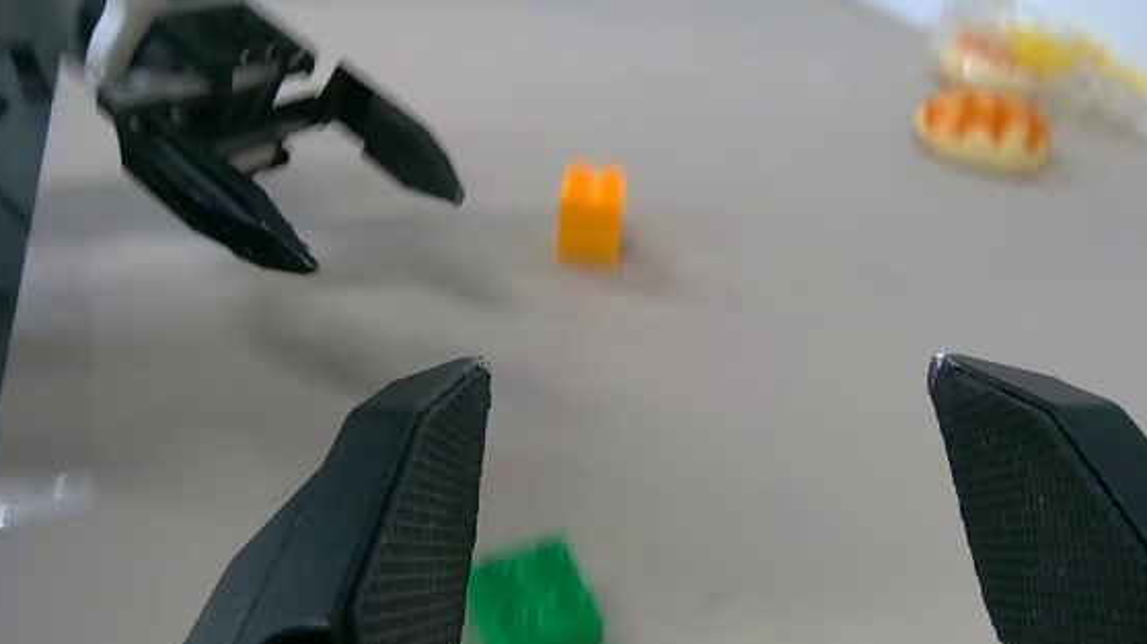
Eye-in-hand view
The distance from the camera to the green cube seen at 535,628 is twenty centimetres.
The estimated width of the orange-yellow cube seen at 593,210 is three centimetres.
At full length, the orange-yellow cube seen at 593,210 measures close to five centimetres.
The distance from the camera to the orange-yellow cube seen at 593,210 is thirty-nine centimetres.
